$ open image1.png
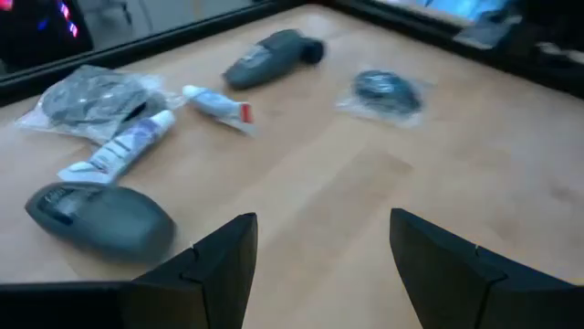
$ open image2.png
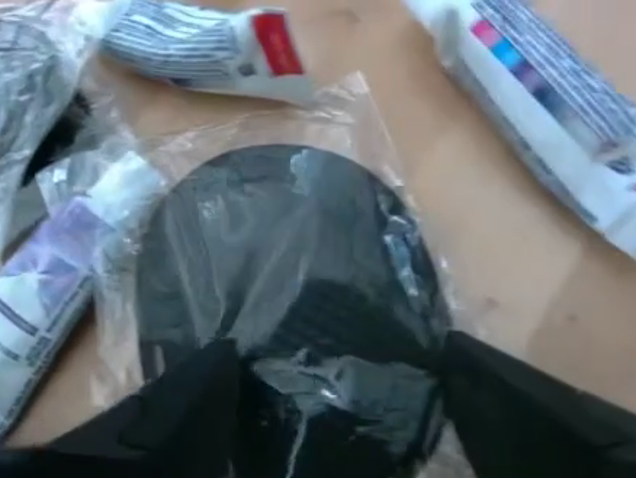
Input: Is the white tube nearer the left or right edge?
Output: Right
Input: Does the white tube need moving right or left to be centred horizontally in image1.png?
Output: Right
